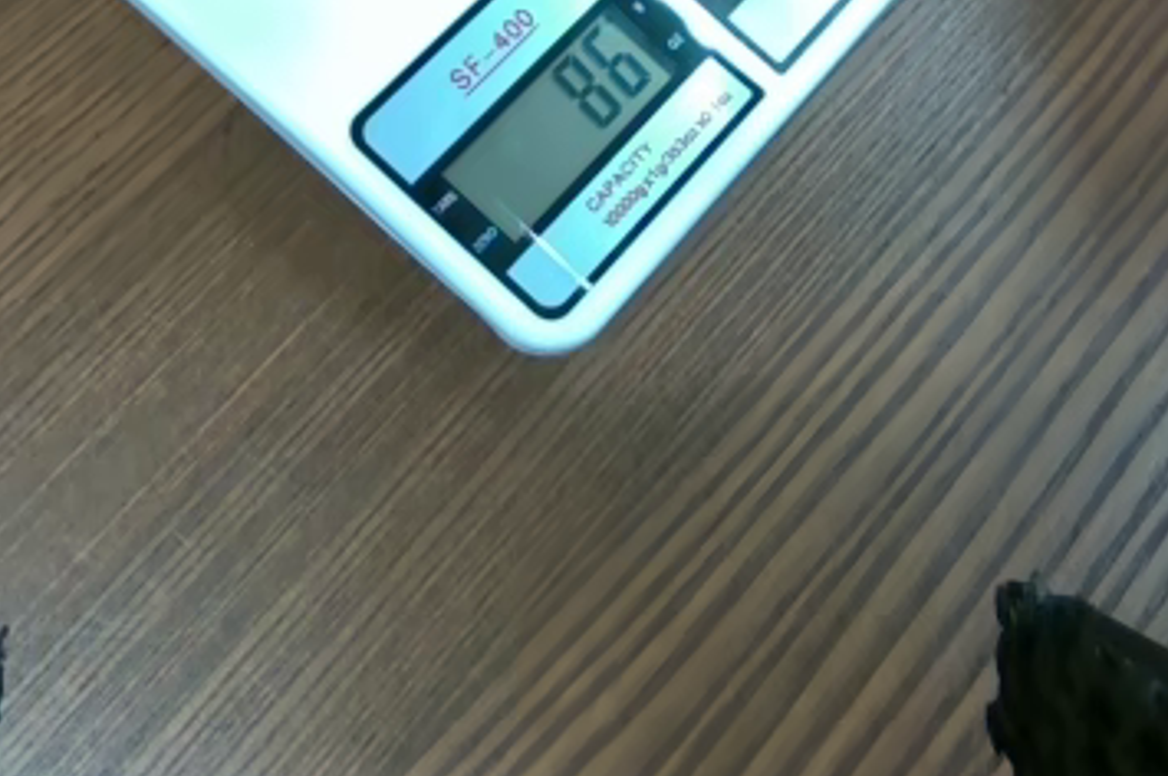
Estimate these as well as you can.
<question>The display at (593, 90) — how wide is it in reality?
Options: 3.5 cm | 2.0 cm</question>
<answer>2.0 cm</answer>
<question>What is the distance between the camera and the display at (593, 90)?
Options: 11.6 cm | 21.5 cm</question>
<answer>21.5 cm</answer>
